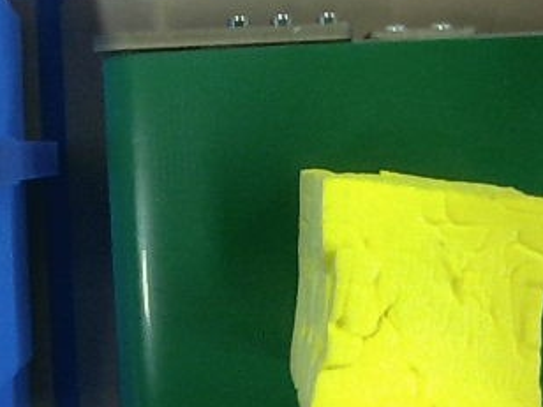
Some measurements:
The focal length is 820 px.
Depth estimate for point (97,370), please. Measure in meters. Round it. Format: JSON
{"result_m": 0.33}
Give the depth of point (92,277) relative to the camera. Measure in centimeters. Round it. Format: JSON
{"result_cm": 32}
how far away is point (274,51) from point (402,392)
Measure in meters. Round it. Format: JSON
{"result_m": 0.11}
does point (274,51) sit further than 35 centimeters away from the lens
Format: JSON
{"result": false}
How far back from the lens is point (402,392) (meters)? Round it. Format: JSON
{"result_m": 0.20}
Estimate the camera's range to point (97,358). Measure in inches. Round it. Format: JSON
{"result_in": 13}
